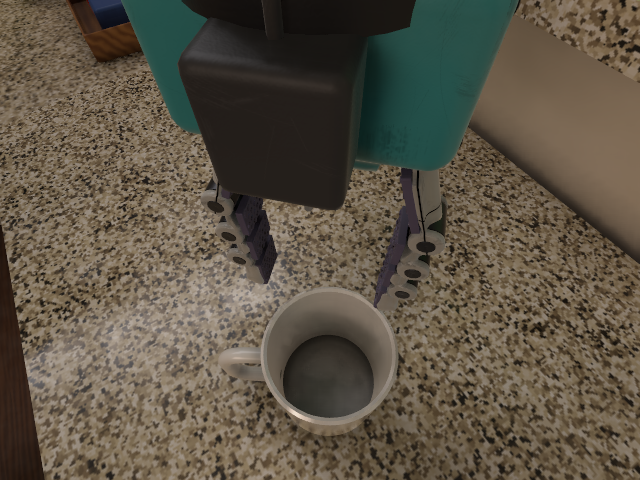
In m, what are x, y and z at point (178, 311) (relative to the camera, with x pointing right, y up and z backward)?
(-0.138, -0.070, -0.357)

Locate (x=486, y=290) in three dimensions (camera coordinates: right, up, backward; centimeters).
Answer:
(16.6, -5.0, -36.5)

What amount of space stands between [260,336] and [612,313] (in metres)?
0.336

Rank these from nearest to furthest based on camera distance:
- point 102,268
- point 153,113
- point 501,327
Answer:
point 501,327 < point 102,268 < point 153,113

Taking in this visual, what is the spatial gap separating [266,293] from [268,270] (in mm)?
151

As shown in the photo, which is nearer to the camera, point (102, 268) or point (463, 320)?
point (463, 320)

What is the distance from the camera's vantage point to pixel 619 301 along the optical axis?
0.358 metres

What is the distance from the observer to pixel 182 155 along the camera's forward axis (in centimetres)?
47.3

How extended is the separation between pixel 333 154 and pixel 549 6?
31.4 centimetres

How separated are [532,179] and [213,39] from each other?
0.469 m

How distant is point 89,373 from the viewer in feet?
1.071

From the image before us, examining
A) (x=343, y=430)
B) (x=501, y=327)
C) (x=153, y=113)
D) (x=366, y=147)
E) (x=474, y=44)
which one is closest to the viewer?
(x=474, y=44)

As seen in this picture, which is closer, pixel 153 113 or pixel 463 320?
pixel 463 320

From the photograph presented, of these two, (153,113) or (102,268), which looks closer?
(102,268)

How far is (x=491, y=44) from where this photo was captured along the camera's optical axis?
7.0cm

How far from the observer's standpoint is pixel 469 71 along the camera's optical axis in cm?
7.4

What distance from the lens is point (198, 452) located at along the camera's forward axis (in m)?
0.292

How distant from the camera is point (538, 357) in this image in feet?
1.081

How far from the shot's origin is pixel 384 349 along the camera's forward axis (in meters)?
0.264

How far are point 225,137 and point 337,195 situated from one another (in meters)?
0.027

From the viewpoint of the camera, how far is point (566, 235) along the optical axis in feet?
1.311

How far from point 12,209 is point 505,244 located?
1.837ft

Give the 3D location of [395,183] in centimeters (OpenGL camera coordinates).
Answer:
(9.1, 6.8, -44.3)
